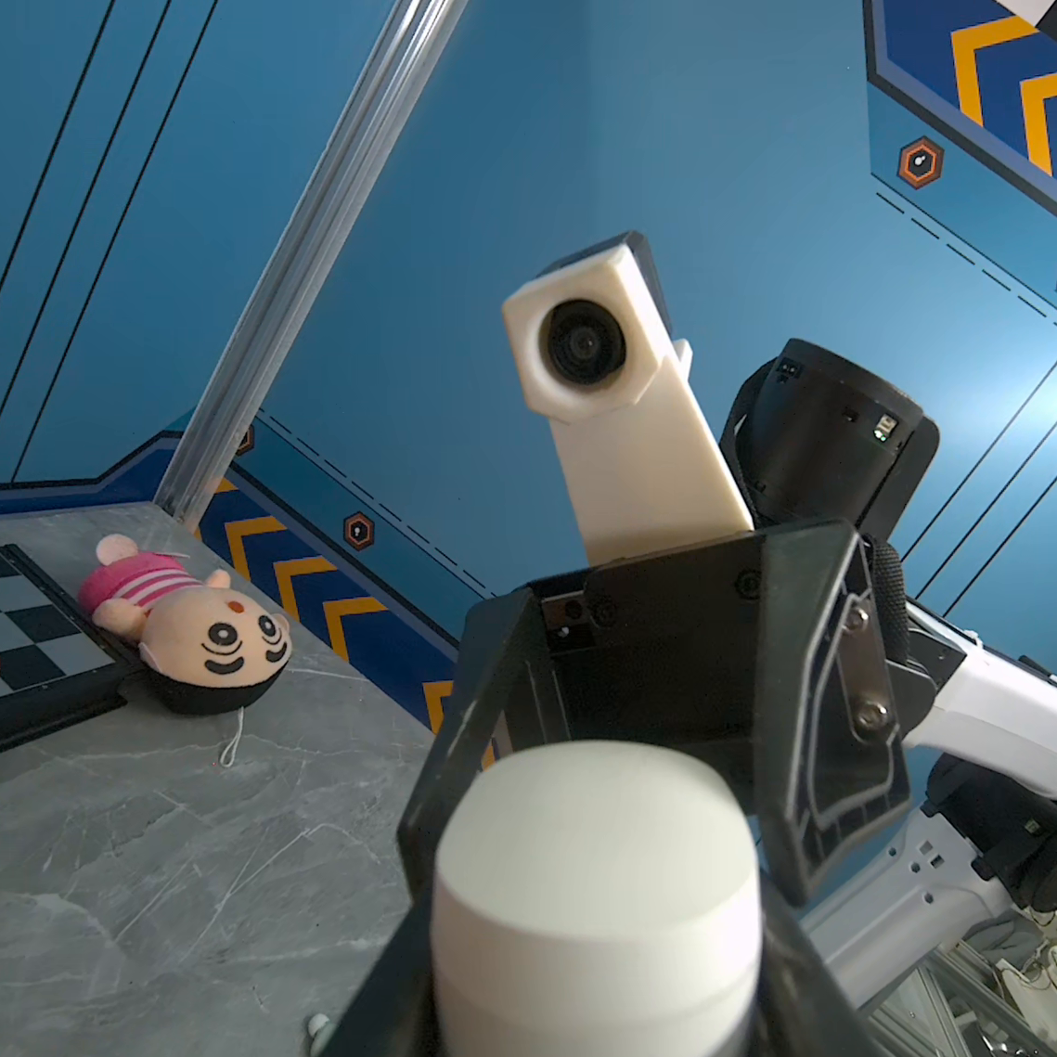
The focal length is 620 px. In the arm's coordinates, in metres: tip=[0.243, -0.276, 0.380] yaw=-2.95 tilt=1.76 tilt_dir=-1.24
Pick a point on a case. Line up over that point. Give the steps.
Case: at (598, 916)
Where the gripper would land: (591, 905)
Gap right in the picture ≈ -0.011 m
Gap up in the picture ≈ -0.024 m
Picture right, in the arm's axes = (cos(yaw), sin(yaw)) = (cos(-2.95), sin(-2.95)) = (-0.982, -0.190)
Picture up, in the arm's axes = (-sin(yaw), cos(yaw)) = (0.190, -0.982)
Move = gap right · picture right + gap up · picture up = -0.011 · (-0.982, -0.190) + (-0.024) · (0.190, -0.982) = (0.006, 0.026) m
Target = tip + move = (0.243, -0.276) + (0.006, 0.026) = (0.249, -0.250) m
Length of the move = √(0.006² + 0.026²) = 0.027 m
Lined up to begin with (within 0.02 m)? 0.027 ≥ 0.02, so no
